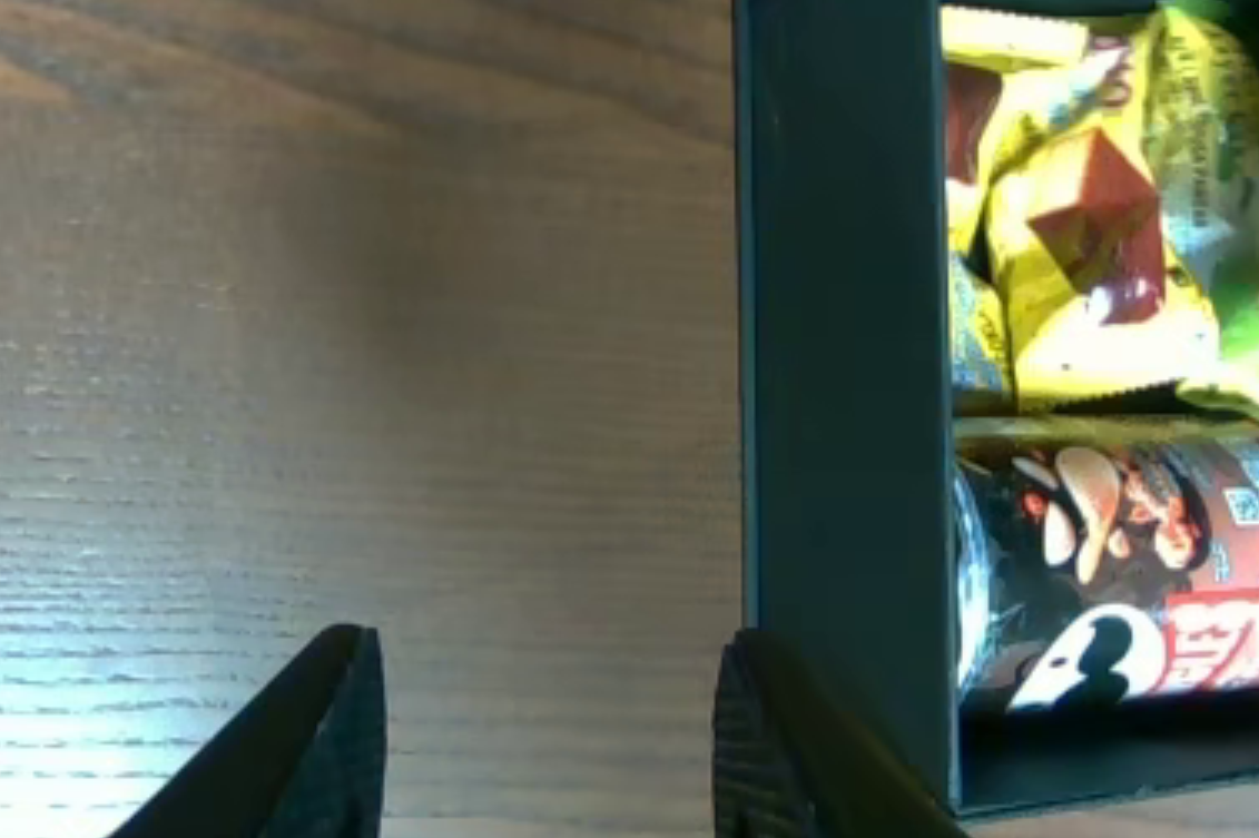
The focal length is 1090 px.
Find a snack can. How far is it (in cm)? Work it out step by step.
Location: (1160, 542)
Edge pixels: (1158, 423), (1163, 696)
Apparent span = √((1163 - 1158)² + (696 - 423)²) = 273 px
Actual span ≈ 5.8 cm
Distance from the camera = focal length × actual span / apparent span = 1090 × 5.8 / 273 = 23.2 cm
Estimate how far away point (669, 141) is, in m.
0.276
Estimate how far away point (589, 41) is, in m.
0.273
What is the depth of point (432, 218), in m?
0.260
